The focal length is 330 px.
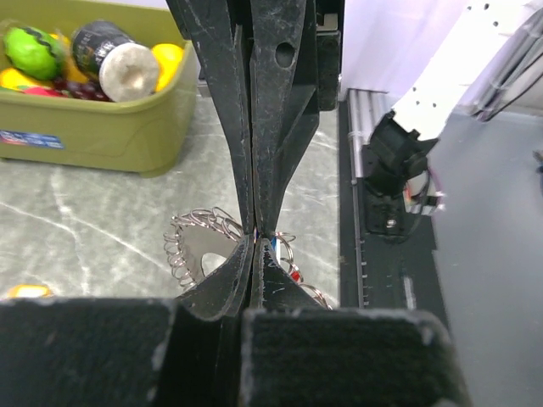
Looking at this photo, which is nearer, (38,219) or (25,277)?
(25,277)

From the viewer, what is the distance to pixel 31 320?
1.28 inches

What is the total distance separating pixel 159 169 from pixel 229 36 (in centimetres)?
46.6

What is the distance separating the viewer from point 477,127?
2.363 ft

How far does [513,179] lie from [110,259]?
28.59 inches

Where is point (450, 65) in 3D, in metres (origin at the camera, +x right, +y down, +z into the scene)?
(0.219, -0.170, 0.398)

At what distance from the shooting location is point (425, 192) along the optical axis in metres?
0.577

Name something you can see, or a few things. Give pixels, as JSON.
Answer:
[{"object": "red tag", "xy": [294, 275]}, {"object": "rings", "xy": [197, 244]}]

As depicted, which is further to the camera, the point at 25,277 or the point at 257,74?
the point at 25,277

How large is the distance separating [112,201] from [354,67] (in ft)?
1.849

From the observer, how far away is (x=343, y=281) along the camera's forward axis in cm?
48.5

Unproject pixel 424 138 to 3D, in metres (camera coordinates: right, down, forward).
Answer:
(0.211, -0.092, 0.453)

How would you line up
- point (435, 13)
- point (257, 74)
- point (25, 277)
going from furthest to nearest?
point (435, 13) → point (25, 277) → point (257, 74)

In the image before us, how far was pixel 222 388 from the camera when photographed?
0.206 ft

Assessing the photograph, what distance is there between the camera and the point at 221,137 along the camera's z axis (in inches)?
25.14

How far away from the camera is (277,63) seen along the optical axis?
0.124m

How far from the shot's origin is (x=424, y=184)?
58.8cm

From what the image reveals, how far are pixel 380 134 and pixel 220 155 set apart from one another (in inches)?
11.12
